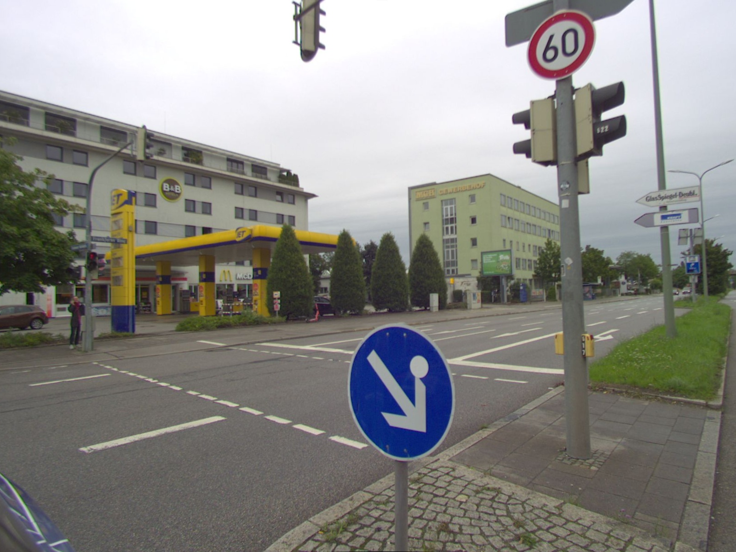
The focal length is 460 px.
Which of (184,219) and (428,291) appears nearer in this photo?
(428,291)

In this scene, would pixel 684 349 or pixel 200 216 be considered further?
pixel 200 216

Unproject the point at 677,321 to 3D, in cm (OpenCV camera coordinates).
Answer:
(673, 96, 974)

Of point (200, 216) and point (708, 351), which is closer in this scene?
point (708, 351)

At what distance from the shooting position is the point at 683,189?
965 centimetres

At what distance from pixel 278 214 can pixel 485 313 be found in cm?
3247

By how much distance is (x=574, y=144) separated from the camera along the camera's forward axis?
396 cm

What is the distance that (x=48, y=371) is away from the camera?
11975 millimetres

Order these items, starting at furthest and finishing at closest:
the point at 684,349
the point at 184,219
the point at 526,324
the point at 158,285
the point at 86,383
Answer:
the point at 184,219 > the point at 158,285 > the point at 526,324 > the point at 86,383 > the point at 684,349

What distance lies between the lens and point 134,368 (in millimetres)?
11827

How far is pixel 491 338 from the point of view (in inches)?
602

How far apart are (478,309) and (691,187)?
32.2 metres

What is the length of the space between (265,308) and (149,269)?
68.1 feet

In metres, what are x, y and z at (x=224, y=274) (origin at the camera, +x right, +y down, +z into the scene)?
(-16.18, -0.16, 52.56)

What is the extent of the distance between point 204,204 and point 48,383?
4380 cm

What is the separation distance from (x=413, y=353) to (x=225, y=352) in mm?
6238

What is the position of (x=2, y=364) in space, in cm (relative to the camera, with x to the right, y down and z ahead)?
(-1032, 243, 1340)

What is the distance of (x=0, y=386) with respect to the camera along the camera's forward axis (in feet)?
32.5

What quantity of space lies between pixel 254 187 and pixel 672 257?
51674 millimetres

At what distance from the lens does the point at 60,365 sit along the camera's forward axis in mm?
13005

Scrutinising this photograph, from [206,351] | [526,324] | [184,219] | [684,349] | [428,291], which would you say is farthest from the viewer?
[184,219]

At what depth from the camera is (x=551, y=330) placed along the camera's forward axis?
1800 cm

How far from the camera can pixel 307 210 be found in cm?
6349
